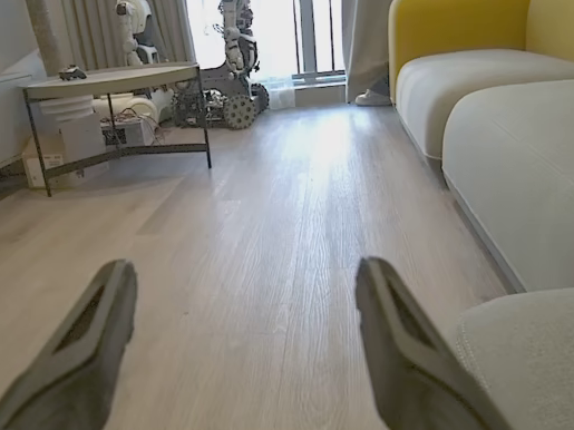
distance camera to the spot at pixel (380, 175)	202.6 cm
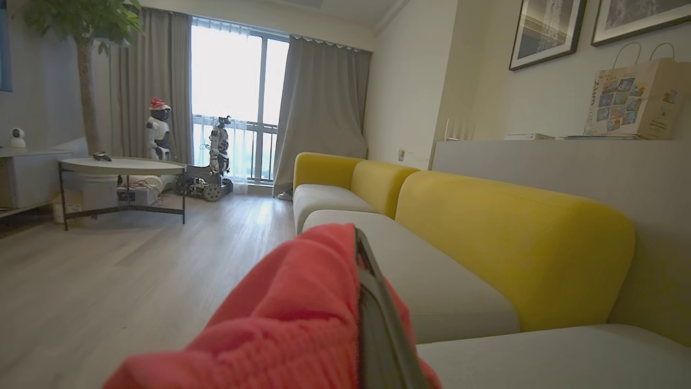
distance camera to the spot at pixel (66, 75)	210.1 cm
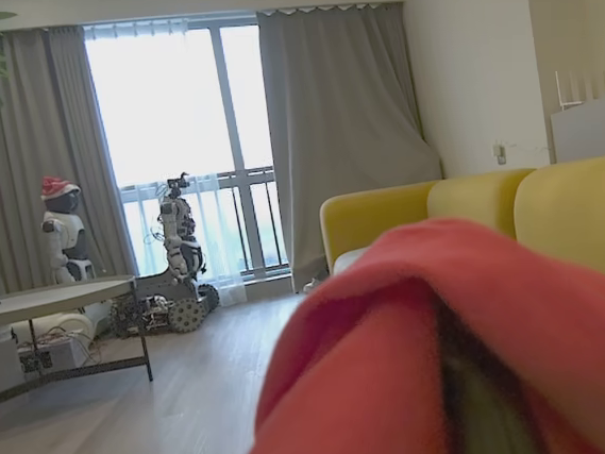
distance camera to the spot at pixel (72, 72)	370.4 cm
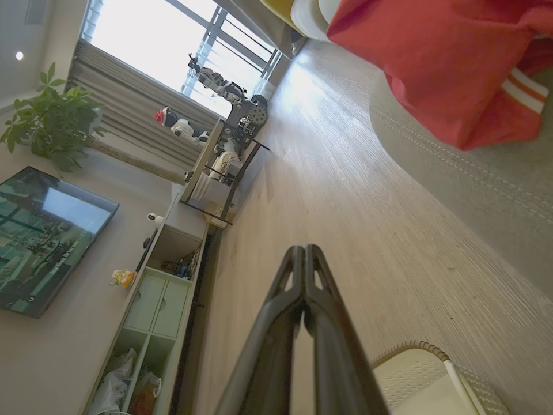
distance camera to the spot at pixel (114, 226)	240.7 cm
